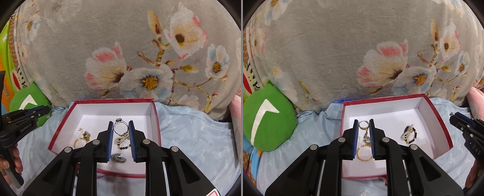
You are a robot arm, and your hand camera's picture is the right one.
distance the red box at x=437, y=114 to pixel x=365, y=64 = 308 millimeters
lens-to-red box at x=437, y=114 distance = 247 millimeters
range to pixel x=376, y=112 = 368 millimeters
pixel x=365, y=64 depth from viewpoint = 284 millimeters
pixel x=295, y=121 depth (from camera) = 356 millimeters
